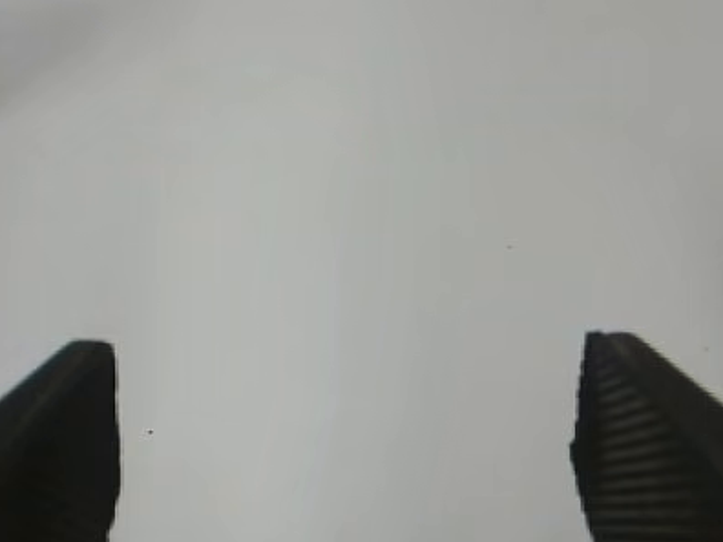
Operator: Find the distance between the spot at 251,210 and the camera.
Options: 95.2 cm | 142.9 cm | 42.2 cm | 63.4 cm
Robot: 42.2 cm
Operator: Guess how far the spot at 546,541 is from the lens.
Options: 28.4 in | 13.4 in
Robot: 13.4 in
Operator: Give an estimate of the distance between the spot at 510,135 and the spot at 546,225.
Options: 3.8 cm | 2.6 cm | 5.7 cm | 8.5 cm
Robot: 5.7 cm
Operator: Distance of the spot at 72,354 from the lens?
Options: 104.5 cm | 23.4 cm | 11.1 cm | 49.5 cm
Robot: 11.1 cm
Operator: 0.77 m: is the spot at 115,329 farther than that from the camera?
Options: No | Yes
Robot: No
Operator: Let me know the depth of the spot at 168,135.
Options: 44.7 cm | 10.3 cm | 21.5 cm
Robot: 44.7 cm
